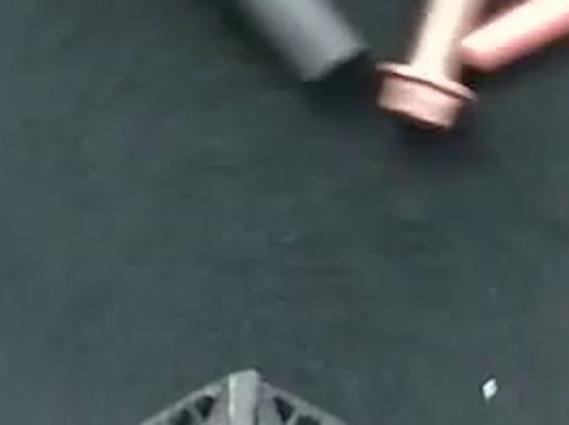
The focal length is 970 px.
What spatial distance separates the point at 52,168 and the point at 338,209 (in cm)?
6.5

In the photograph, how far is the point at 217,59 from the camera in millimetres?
220

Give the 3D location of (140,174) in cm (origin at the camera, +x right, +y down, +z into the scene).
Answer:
(-3.2, -0.8, 22.2)

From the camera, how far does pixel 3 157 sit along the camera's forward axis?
22.5 centimetres

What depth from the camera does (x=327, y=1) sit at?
0.707 feet

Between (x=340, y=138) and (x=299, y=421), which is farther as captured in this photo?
(x=340, y=138)

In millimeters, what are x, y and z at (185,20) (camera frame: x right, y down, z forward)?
(-22, -42, 221)

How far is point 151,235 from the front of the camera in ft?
0.73

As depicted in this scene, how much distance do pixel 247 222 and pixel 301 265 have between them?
15mm

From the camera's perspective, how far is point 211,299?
0.22 metres

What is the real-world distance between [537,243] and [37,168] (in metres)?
0.11

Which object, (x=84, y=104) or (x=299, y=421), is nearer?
(x=299, y=421)

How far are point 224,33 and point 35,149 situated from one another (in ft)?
0.16

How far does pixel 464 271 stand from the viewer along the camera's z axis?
21.5 cm

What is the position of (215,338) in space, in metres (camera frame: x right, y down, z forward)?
(-0.016, 0.029, 0.221)

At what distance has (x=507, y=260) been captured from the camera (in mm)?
214

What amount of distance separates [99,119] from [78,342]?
0.05 m

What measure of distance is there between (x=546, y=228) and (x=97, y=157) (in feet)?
0.33

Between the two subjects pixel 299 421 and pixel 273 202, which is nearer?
pixel 299 421

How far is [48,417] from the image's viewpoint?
225 millimetres

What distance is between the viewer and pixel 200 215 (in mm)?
221
